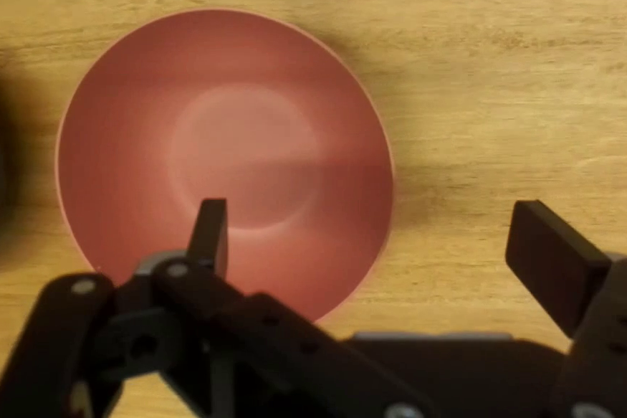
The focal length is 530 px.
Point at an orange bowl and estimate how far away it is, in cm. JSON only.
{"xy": [221, 110], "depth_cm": 31.3}
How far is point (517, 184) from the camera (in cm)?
29.8
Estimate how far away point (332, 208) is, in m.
0.303
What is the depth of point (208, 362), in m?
0.101
